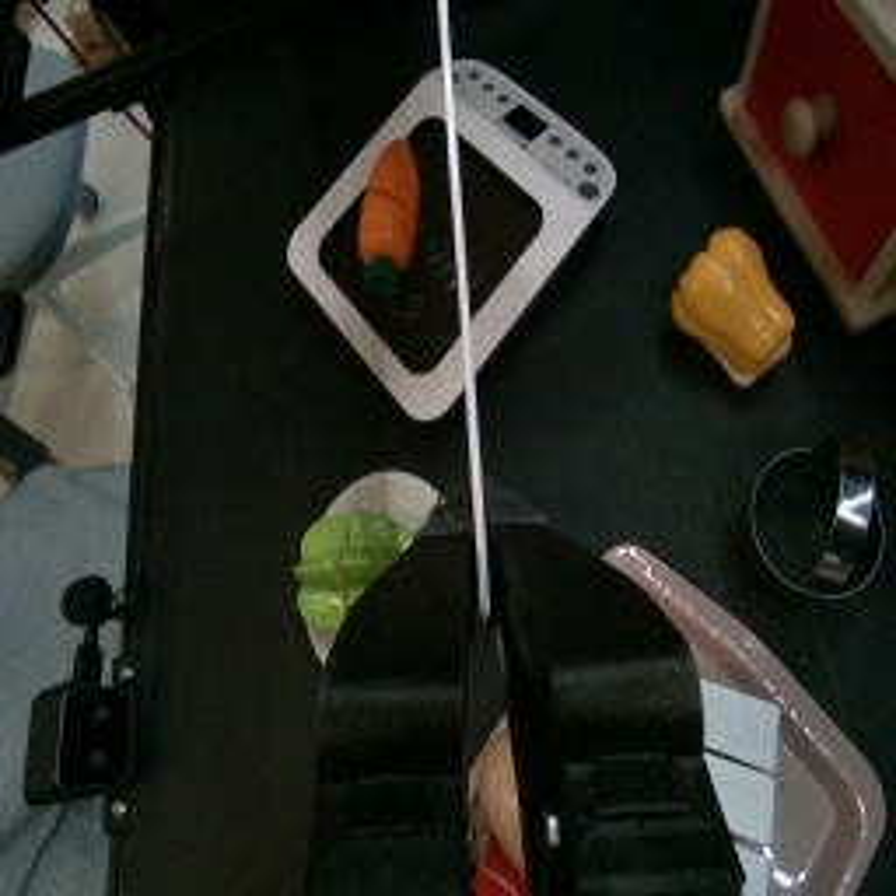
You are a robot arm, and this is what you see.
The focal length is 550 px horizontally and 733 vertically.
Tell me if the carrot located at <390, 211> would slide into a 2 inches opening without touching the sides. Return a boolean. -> true
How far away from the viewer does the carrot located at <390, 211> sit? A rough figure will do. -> approximately 12 inches
